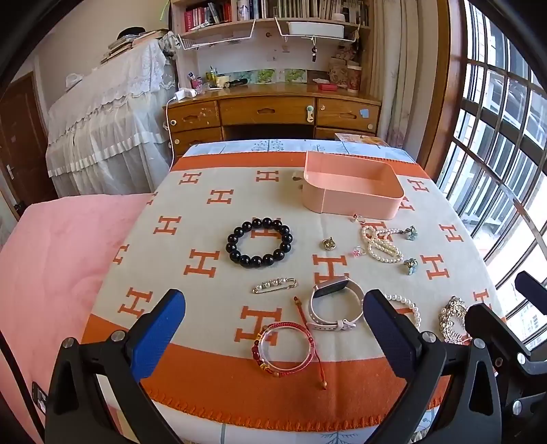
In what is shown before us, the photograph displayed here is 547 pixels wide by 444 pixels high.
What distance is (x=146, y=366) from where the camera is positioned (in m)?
0.061

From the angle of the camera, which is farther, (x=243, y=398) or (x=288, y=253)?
(x=288, y=253)

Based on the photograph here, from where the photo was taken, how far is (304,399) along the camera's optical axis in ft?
0.540

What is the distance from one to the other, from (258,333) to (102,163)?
154.1 centimetres

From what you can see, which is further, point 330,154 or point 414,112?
point 414,112

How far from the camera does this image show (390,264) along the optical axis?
0.892ft

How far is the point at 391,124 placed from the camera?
873mm

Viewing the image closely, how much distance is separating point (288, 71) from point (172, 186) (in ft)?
4.264

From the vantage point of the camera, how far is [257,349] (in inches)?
8.05

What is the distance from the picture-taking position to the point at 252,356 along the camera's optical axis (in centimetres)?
20.1

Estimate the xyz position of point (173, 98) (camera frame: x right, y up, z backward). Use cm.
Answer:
(-57.4, 77.7, -94.4)

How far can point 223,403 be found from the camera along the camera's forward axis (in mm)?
162

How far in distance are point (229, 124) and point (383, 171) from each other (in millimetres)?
896

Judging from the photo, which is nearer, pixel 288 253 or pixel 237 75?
pixel 288 253

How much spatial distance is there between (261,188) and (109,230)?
1.752 ft

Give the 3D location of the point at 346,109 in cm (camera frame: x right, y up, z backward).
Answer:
(36.9, 61.2, -87.5)

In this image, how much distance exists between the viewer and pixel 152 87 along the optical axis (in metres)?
0.888
